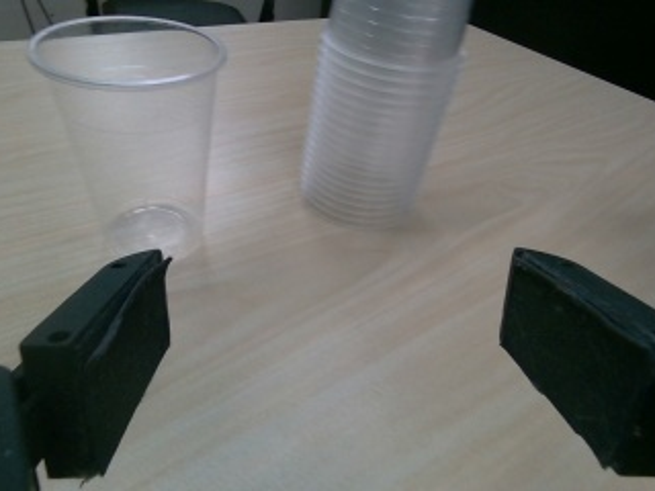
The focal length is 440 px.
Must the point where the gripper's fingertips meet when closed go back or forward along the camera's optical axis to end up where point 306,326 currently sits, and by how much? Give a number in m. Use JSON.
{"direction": "forward", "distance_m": 0.082}

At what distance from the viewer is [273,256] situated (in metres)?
0.22

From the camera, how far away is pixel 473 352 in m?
0.20

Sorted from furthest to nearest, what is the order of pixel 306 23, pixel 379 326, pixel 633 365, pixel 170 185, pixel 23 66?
pixel 306 23
pixel 23 66
pixel 379 326
pixel 170 185
pixel 633 365

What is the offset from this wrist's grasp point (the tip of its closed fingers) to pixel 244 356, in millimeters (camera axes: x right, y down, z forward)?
(-35, 39, 65)

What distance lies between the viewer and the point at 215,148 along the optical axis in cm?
28.9

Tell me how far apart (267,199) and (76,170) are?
4.44 inches

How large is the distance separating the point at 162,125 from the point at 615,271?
0.25 metres

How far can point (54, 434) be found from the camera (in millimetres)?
62

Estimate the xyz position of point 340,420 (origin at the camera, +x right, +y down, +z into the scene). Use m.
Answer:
(0.005, 0.065, 0.166)

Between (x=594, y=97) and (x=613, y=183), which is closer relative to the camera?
(x=613, y=183)

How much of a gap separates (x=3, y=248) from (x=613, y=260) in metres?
0.33

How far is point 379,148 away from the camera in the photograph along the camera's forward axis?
21.8 centimetres

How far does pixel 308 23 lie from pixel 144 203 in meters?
0.42

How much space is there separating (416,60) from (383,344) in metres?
0.12

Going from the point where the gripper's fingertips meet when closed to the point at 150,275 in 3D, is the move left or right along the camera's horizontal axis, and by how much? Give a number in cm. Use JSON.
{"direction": "left", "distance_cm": 3.6}

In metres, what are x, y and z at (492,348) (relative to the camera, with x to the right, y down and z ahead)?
(0.074, 0.046, 0.205)

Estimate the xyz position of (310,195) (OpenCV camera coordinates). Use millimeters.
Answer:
(-10, -29, 255)

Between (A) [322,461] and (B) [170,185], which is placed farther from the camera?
(B) [170,185]

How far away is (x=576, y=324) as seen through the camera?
7.8cm

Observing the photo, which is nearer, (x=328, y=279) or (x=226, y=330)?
(x=226, y=330)

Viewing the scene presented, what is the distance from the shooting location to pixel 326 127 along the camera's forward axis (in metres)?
0.22

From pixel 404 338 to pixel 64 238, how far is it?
16.9 cm

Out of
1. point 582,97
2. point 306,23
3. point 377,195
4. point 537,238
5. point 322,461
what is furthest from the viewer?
point 306,23

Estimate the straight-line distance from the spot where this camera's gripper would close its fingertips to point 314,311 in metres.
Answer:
0.09

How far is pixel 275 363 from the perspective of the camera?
0.18 meters

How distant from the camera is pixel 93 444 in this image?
2.49 inches
